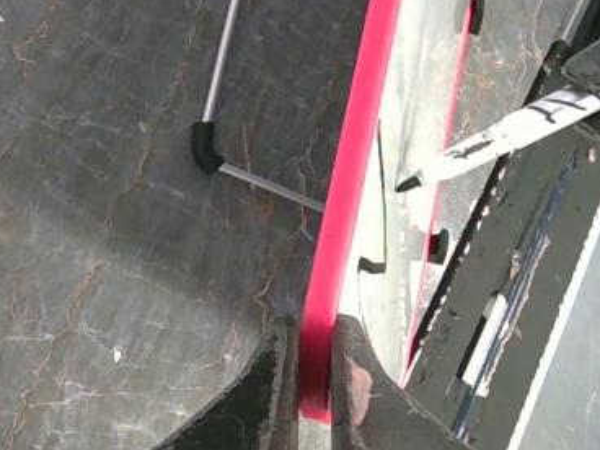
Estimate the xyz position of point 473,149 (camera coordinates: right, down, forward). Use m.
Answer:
(0.049, -0.021, 0.199)

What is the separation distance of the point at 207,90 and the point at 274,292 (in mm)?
110

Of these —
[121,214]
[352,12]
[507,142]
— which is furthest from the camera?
[352,12]

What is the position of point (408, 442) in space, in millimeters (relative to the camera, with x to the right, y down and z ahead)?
(13, 26, 81)

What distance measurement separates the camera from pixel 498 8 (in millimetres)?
505

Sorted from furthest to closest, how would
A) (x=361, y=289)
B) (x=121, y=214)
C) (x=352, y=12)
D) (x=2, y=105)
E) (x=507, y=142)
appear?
(x=352, y=12), (x=121, y=214), (x=2, y=105), (x=507, y=142), (x=361, y=289)

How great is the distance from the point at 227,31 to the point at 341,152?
23.8cm

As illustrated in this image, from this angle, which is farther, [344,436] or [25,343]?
[25,343]

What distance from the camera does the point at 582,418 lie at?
546 mm

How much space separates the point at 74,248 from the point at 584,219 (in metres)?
0.41

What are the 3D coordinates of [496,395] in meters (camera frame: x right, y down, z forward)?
(0.136, 0.118, 0.480)

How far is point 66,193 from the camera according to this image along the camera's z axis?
0.31m

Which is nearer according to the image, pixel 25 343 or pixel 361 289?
pixel 361 289

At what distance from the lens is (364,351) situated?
12.0 cm

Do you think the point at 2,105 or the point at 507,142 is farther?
the point at 2,105

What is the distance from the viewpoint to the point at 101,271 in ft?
1.04

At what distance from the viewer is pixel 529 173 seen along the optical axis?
51.8 centimetres

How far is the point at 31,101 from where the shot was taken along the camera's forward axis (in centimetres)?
30.3

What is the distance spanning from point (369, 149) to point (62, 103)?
20.8cm

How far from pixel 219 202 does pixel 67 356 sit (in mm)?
103

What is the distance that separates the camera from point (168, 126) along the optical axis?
0.34 metres

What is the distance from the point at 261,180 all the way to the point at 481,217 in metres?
0.18

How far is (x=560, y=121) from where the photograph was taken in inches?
7.65
